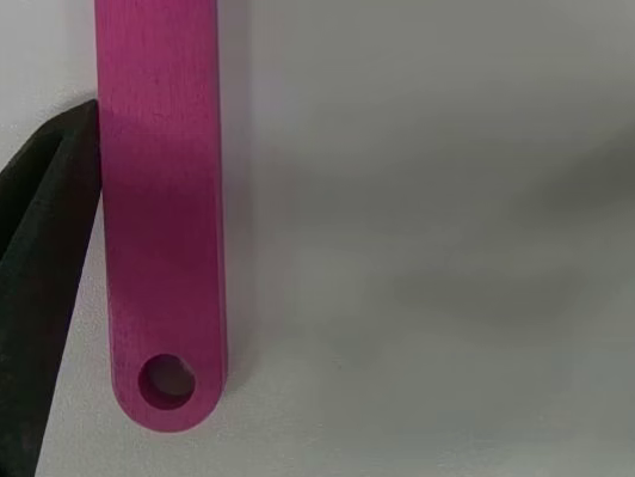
Question: How far into the scene is the surface at (x=219, y=205), counting from the camera in meters?
Answer: Approx. 0.121 m

Question: Let me know whether the surface at (x=394, y=372) is farther from the camera than 0.08 m.
Answer: Yes

Question: How far do you reckon the surface at (x=525, y=205) is from the surface at (x=618, y=118) in meters?
Answer: Approx. 0.021 m

Question: Give me the range from the camera to the pink strip at (x=158, y=101). Report lengths in meters.
Answer: Approx. 0.116 m

Question: What's the distance to the surface at (x=159, y=227) from the camera position in meters?
Answer: Approx. 0.121 m

Question: Quick one: depth of the surface at (x=525, y=205) in meters?
Answer: Approx. 0.127 m

Question: Kindly provide the distance between the pink strip at (x=158, y=101) and the surface at (x=394, y=372). Report lengths in meters.
Answer: Approx. 0.059 m

